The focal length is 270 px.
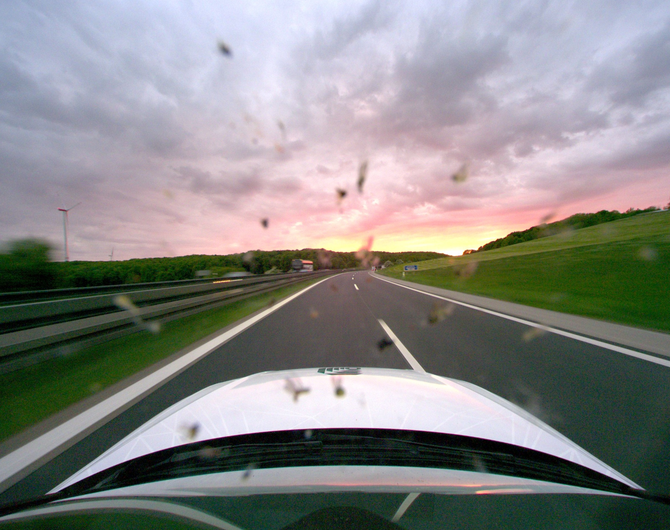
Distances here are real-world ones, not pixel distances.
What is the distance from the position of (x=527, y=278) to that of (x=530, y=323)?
67.1 ft

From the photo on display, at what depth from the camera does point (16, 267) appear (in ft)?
55.3

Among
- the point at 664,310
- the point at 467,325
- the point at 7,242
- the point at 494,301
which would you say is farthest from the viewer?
the point at 7,242

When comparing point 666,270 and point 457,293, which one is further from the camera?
point 666,270

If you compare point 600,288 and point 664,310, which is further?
point 600,288

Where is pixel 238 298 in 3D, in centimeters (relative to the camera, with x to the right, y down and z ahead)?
(-349, 119, 952)

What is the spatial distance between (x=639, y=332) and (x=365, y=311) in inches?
262

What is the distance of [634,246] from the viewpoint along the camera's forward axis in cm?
4445

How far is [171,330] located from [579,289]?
18735 millimetres

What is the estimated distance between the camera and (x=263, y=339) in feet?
18.8

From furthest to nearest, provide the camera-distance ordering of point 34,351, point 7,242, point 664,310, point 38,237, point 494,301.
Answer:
point 38,237
point 7,242
point 494,301
point 664,310
point 34,351

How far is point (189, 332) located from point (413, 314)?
6.38m

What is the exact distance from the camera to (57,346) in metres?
3.48

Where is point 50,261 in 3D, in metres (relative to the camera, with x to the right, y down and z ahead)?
(-20.36, -0.27, 19.03)

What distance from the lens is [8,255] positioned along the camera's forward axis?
60.5 ft

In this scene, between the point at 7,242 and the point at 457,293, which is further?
the point at 7,242

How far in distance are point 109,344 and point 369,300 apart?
9.40 m

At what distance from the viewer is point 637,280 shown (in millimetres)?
16902

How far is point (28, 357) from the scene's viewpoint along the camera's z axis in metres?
3.11

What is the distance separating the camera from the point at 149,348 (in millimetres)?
4762

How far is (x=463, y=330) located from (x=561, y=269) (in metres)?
29.1

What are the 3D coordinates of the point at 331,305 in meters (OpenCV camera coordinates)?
(-0.16, 1.61, 10.64)

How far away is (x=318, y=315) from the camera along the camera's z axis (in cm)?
861
